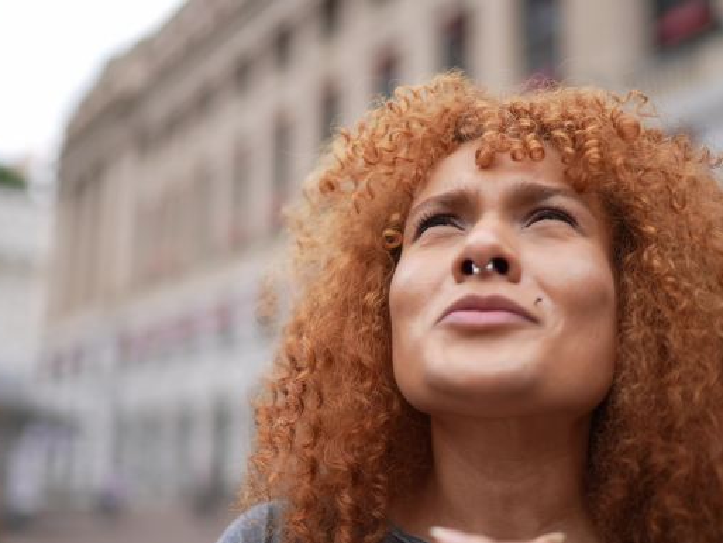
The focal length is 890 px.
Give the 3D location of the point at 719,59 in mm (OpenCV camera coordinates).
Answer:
(4728, -2793, 11839)

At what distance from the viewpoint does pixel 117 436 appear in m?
29.8

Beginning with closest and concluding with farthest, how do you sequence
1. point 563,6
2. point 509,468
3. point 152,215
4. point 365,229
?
point 509,468
point 365,229
point 563,6
point 152,215

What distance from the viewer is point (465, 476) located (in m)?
1.60

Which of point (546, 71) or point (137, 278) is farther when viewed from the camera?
point (137, 278)

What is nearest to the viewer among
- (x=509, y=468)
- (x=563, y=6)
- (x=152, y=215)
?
(x=509, y=468)

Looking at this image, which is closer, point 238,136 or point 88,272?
point 238,136

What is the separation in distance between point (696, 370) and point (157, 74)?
29.8 meters

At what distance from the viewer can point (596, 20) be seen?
45.1 feet

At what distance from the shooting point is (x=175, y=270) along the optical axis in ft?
90.1

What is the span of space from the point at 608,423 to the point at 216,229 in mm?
24231

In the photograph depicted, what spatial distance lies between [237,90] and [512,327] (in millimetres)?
24916

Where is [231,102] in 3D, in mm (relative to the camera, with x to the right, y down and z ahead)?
(-3737, -4872, 25624)

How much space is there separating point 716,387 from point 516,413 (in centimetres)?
44

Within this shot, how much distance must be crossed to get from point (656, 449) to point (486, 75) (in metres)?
15.2

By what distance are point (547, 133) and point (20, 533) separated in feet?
55.7

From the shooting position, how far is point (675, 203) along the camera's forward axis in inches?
71.5

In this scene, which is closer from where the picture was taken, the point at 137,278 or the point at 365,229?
the point at 365,229

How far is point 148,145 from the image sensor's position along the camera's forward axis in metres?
30.3

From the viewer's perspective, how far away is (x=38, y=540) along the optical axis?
15.1 metres

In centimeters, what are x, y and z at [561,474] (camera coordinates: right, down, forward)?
(36, 36, 160)

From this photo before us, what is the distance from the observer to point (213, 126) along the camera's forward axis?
26.4 meters

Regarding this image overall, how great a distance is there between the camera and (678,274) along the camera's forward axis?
5.71ft
